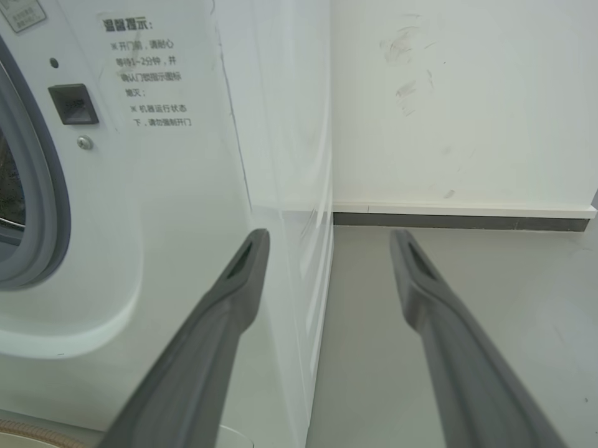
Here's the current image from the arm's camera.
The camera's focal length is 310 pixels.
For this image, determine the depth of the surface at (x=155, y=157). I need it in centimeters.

Roughly 16.6 centimeters.

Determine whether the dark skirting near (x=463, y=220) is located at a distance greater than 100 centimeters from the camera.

no

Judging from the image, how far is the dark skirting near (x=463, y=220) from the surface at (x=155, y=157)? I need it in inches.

It comes to 32.7 inches.

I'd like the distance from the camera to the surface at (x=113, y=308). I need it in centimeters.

About 28.6 centimeters from the camera.

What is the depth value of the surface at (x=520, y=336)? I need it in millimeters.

It's 548 millimeters away.

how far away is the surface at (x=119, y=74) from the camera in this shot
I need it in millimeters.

Estimated at 144 millimeters.

